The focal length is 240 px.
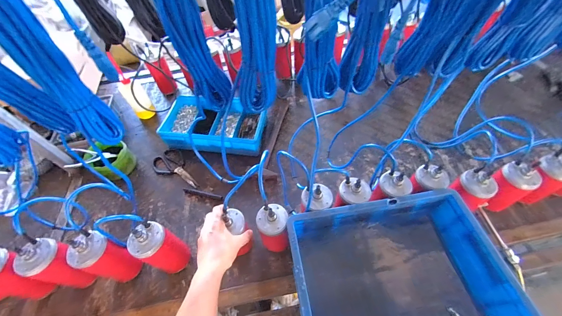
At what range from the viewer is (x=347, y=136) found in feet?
2.740

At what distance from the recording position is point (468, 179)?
0.587m

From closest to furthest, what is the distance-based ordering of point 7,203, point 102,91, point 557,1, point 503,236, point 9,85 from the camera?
point 9,85 → point 557,1 → point 503,236 → point 7,203 → point 102,91

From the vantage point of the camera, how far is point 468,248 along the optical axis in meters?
0.524

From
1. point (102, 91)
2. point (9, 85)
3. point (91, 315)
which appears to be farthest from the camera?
point (102, 91)

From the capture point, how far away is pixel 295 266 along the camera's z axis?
48.9 cm

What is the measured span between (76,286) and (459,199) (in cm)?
91.4

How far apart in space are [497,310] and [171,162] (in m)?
0.911

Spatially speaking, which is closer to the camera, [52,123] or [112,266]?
[52,123]

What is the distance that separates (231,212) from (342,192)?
26.7 cm

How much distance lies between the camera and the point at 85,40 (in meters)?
0.286

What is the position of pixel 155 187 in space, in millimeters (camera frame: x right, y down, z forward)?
(-399, 94, 772)

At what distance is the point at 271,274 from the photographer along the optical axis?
605mm

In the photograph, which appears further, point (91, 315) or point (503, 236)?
point (503, 236)

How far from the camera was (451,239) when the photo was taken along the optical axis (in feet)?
1.845

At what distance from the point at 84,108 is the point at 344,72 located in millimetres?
463

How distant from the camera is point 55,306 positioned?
580 millimetres

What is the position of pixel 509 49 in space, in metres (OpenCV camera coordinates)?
(0.496, -0.235, 0.529)

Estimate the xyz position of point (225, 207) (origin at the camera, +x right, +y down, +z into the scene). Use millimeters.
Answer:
(-124, 109, 538)

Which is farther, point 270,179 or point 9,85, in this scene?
point 270,179

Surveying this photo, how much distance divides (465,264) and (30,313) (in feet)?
3.313

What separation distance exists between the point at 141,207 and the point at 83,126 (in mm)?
392

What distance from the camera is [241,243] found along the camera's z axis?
0.522 meters
